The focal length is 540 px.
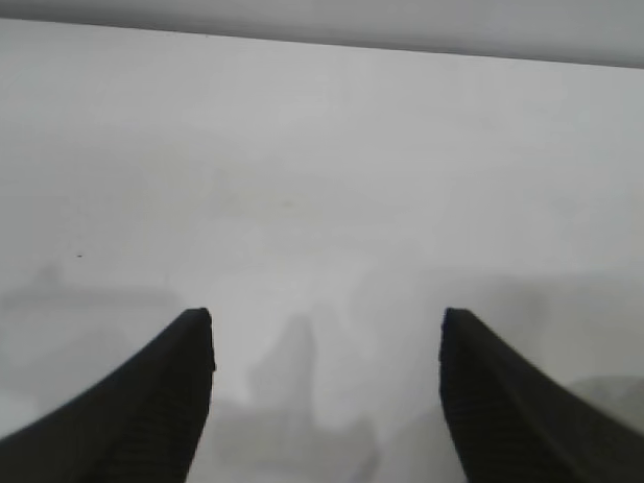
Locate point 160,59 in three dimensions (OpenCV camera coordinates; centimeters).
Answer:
(-7.9, -8.9, 26.3)

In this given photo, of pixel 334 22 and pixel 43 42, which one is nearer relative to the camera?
pixel 43 42

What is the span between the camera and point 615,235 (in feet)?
0.995

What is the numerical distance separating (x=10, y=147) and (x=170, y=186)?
0.067 meters

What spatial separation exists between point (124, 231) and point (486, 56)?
24.2 centimetres

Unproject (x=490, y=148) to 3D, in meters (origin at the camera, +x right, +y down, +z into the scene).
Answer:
(0.094, -0.052, 0.299)

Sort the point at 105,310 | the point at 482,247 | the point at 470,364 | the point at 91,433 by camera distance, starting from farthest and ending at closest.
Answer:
the point at 482,247 > the point at 105,310 > the point at 470,364 > the point at 91,433

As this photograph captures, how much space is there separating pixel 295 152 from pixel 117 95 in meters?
0.087

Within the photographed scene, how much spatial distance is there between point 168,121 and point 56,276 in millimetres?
86

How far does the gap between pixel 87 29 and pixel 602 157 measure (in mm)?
289

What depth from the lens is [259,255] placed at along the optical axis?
247 millimetres

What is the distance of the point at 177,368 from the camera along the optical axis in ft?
0.319

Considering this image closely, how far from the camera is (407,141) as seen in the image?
0.286 metres

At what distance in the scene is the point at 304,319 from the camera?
0.244 metres

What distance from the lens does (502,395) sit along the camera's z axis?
0.089m

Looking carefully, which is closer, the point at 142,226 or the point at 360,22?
the point at 142,226

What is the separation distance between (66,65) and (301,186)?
0.121 meters

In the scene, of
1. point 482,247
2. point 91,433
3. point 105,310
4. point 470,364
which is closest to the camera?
point 91,433

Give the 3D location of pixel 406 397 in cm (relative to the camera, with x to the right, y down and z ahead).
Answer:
(3.8, 7.1, 24.6)

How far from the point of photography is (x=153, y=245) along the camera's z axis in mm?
236

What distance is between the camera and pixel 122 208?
0.779ft

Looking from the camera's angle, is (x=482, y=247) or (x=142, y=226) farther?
(x=482, y=247)

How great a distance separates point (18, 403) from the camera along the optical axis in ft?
0.679
